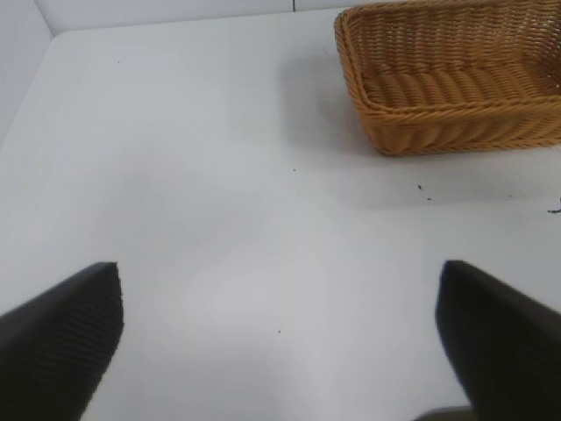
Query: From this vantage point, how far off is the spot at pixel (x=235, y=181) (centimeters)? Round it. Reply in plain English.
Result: From the lens, the spot at pixel (x=235, y=181) is about 43 centimeters away.
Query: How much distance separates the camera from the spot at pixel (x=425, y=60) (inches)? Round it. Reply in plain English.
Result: The spot at pixel (x=425, y=60) is at a depth of 20 inches.
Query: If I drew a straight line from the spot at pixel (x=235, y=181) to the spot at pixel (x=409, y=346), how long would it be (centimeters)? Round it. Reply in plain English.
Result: From the spot at pixel (x=235, y=181) to the spot at pixel (x=409, y=346) it is 21 centimeters.
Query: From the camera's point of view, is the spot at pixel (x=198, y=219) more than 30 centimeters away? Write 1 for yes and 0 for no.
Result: 1
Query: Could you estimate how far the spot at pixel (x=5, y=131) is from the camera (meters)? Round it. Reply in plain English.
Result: From where the picture was taken, the spot at pixel (x=5, y=131) is about 0.48 meters away.
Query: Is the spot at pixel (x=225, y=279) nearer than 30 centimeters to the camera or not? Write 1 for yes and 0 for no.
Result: 0
